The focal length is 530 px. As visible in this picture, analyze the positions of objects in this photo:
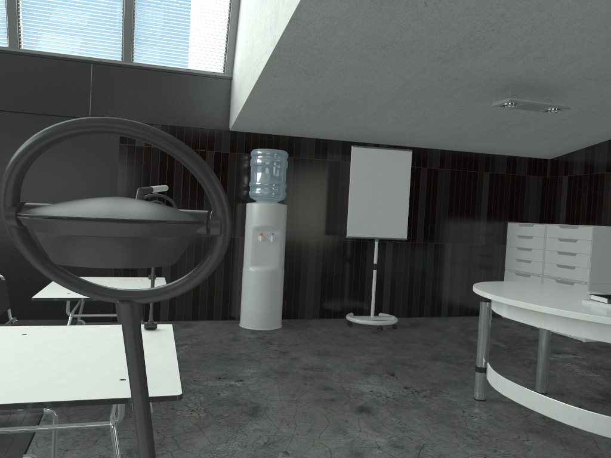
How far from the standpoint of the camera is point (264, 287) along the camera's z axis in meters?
5.16

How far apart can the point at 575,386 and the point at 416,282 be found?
251cm

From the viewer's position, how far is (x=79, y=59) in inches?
199

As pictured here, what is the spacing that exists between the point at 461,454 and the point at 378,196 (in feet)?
10.7

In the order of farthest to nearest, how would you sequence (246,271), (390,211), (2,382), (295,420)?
1. (390,211)
2. (246,271)
3. (295,420)
4. (2,382)

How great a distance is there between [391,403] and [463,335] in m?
2.31

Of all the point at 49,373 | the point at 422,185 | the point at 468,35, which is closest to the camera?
the point at 49,373

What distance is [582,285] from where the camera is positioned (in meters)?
5.32

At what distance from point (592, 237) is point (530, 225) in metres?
1.31

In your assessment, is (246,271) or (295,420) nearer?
(295,420)

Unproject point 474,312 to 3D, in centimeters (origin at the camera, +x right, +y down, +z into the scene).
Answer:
(206, 101, 643)

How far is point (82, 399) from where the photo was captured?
134 centimetres

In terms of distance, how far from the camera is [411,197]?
20.0ft

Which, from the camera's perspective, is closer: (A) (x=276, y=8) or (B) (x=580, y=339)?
(A) (x=276, y=8)

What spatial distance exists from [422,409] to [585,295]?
1184 mm

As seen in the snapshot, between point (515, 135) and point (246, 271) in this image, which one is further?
point (515, 135)

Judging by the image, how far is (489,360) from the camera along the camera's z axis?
14.5 ft

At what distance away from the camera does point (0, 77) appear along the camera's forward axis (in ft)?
16.0

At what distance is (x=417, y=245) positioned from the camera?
20.2 ft

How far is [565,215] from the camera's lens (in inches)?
250

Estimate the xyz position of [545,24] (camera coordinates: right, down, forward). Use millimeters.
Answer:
(1520, -1296, 3357)

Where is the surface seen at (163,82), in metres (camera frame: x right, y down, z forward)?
(-1.42, -1.47, 5.29)

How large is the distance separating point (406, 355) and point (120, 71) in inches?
149
